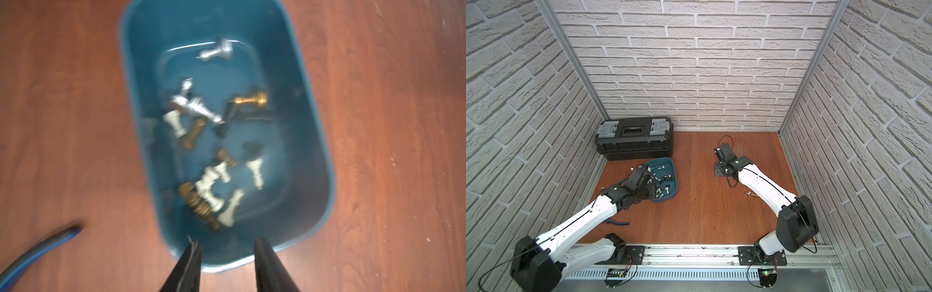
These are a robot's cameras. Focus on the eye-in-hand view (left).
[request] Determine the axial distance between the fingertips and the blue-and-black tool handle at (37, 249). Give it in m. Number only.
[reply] 0.04
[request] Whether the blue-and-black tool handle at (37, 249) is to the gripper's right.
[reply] Nope.
